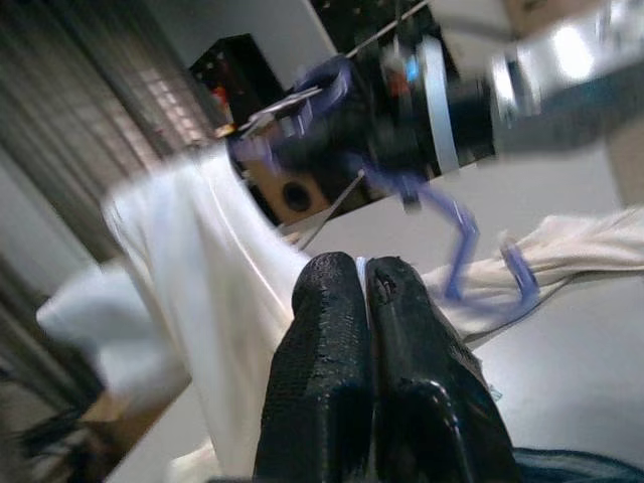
What's the distance from my viewpoint to the point at (586, 68)? In centimeters, please.
I'd say 20.0 centimetres.
From where this photo was taken, how far away is the point at (368, 427)? In centimeters, please.
6.1 centimetres from the camera.
How far back from the lens is the point at (415, 178)? In centimeters, please.
Roughly 25.7 centimetres from the viewpoint.
how far is it the point at (368, 427) to the point at (586, 68)
In centimeters, please.
~21.8 centimetres
Could you check which is nearer to the camera, the point at (506, 74) or the point at (423, 173)?
Pretty sure it's the point at (506, 74).
Does the point at (431, 85) fall at a range of less than 10 centimetres from the camera?
nope
What's the camera depth reading for the point at (502, 431)? In centimeters, please.
It's about 6.0 centimetres away.
